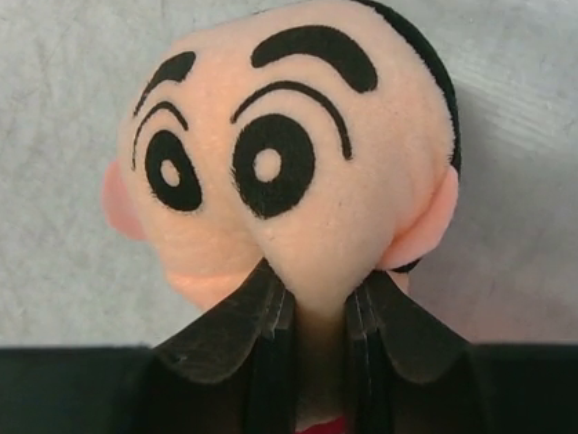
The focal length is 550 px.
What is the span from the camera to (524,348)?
33 millimetres

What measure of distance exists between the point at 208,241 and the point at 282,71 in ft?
0.161

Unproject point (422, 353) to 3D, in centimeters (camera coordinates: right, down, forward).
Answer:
(1.9, 1.9, 7.5)

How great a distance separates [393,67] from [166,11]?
0.174 metres

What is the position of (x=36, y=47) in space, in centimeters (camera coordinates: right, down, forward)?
(-13.2, -8.9, 28.6)

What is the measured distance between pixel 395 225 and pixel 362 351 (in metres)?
0.039

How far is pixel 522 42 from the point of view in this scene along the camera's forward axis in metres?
0.192

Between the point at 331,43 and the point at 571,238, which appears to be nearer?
the point at 331,43

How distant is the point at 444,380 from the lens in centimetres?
3.5

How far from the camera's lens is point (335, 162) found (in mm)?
106

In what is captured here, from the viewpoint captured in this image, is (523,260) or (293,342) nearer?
(293,342)

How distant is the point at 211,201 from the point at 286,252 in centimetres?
3.2

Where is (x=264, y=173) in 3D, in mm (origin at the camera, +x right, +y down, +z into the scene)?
(-5, -9, 111)

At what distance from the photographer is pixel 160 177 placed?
141 millimetres

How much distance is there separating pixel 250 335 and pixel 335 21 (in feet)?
0.230

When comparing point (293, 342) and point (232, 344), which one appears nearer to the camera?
point (232, 344)

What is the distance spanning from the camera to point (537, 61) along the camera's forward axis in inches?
7.48

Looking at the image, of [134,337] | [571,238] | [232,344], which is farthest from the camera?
[134,337]

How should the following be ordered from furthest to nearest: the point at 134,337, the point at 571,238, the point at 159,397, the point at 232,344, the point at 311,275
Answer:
the point at 134,337, the point at 571,238, the point at 311,275, the point at 232,344, the point at 159,397

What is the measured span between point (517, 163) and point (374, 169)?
113 mm

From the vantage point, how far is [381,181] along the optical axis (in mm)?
108

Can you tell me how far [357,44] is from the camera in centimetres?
11.3

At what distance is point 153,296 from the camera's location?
267mm
